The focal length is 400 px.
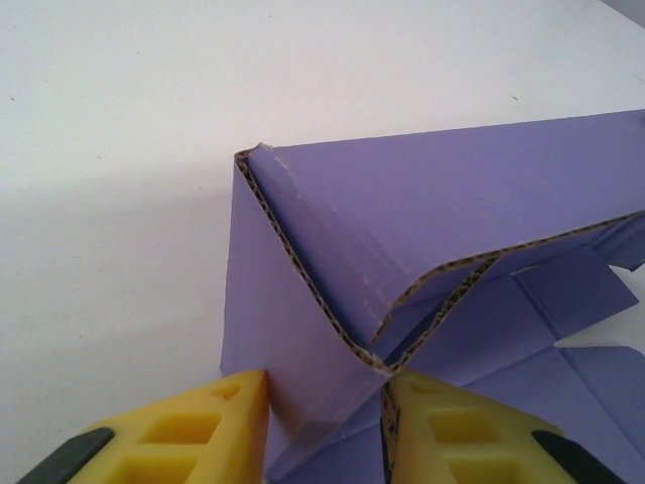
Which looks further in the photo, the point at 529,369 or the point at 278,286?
the point at 529,369

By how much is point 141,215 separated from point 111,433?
0.130m

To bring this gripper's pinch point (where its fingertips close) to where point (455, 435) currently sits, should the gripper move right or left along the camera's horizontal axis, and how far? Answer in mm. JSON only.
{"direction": "right", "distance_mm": 23}

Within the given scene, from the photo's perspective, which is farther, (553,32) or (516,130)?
(553,32)

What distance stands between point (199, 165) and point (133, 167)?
31 mm

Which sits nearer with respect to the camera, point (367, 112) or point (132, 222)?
point (132, 222)

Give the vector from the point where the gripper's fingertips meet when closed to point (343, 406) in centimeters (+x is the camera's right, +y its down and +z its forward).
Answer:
(0.3, -0.4, -2.0)

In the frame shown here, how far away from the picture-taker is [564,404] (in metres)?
0.166

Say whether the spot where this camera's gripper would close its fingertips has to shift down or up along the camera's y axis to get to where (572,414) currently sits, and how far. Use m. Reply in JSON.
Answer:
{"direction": "down", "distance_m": 0.038}

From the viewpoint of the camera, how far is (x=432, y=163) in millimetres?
90

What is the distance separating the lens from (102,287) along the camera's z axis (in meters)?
0.153

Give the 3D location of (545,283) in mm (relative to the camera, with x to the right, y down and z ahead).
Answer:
(117, 21, 202)

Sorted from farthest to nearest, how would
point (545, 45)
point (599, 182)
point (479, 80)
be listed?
point (545, 45), point (479, 80), point (599, 182)

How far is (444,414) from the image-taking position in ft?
0.230

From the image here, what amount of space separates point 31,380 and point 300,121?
0.185 metres

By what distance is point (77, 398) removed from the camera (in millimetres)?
129

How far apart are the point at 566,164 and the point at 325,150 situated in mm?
67

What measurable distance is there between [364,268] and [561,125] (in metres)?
0.100

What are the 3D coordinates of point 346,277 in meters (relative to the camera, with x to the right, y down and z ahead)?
(0.005, 0.006, 0.066)

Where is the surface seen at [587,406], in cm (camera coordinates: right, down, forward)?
(11.5, 7.0, 16.7)

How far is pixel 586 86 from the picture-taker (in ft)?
1.214

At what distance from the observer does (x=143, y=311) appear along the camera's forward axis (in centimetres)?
15.1

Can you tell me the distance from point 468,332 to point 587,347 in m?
0.064

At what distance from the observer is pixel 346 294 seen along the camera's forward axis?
66 millimetres

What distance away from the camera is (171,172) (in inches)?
7.70

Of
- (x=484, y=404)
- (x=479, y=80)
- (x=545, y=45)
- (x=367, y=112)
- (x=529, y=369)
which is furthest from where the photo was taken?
(x=545, y=45)

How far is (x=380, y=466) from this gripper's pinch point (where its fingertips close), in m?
0.064
